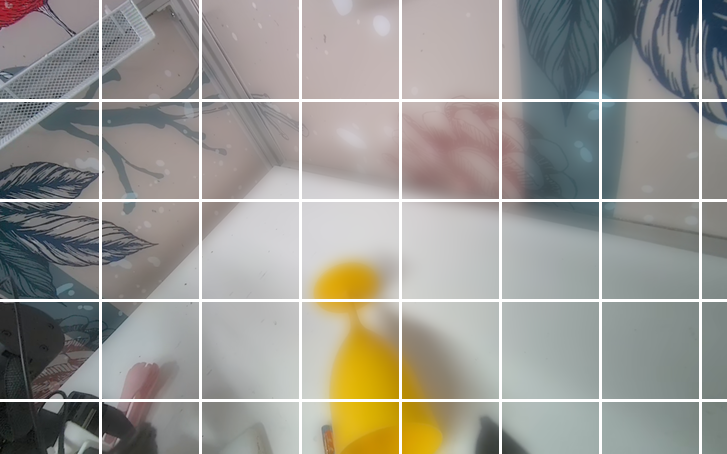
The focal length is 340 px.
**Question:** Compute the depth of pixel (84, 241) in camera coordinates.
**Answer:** Pixel (84, 241) has a depth from the camera of 56.6 centimetres.

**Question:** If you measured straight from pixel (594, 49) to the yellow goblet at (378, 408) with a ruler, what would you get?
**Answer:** Between pixel (594, 49) and the yellow goblet at (378, 408), the distance is 32.7 centimetres.

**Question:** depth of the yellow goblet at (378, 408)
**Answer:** The distance between the camera and the yellow goblet at (378, 408) comes out to 24.5 centimetres.

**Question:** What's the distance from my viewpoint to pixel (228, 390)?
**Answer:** The z-distance from the camera to pixel (228, 390) is 39.6 centimetres.

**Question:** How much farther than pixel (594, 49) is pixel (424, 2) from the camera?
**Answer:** The difference in camera distance, pixel (424, 2) minus pixel (594, 49), is 5.5 centimetres.

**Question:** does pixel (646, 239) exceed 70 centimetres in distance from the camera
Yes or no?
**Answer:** no

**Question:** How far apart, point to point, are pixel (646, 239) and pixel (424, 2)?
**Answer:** The vector from pixel (646, 239) to pixel (424, 2) has a length of 30.8 centimetres.

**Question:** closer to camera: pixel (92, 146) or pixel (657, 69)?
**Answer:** For pixel (92, 146) versus pixel (657, 69), closer to the camera is pixel (657, 69).

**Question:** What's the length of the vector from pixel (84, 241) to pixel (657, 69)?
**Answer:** Measured in 3D, the distance from pixel (84, 241) to pixel (657, 69) is 80.4 centimetres.

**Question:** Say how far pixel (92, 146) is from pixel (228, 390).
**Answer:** Going straight from pixel (92, 146) to pixel (228, 390) covers 48.0 centimetres.

